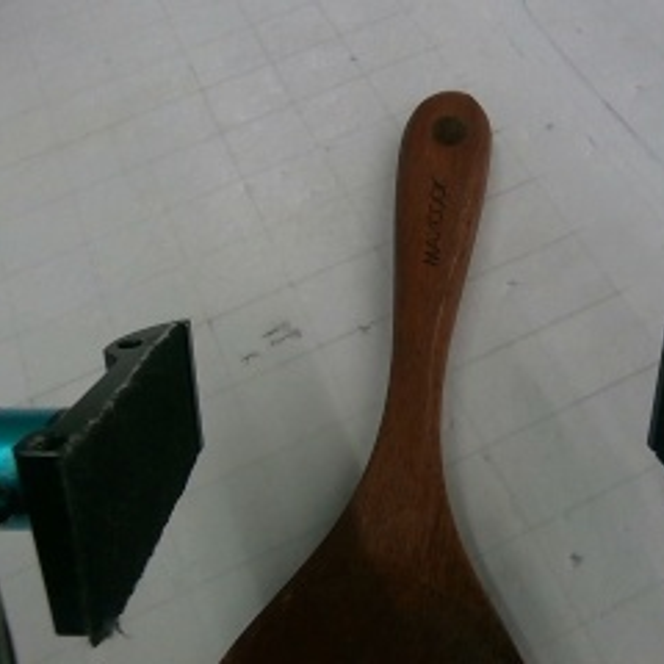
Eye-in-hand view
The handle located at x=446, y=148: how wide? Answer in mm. 16 mm
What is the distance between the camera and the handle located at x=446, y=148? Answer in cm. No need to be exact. 15 cm
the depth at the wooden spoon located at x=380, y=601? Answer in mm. 95 mm
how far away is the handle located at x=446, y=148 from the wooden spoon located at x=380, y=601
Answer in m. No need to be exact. 0.11 m
